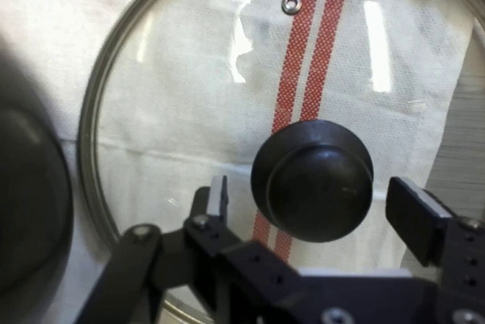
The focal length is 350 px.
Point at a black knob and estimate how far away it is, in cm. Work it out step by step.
Position in the image: (311, 176)
Opposite edges: (251, 180), (372, 180)
Span in the image = 372 - 251 = 121 px
Actual span ~ 5.4 cm
Depth = focal length * actual span / span in the image = 350 * 5.4 / 121 = 15.6 cm
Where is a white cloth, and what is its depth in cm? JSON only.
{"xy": [187, 111], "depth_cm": 19.5}
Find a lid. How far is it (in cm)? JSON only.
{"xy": [232, 60], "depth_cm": 18.8}
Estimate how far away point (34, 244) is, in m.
0.145
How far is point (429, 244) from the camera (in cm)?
13.1
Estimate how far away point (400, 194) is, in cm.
15.3
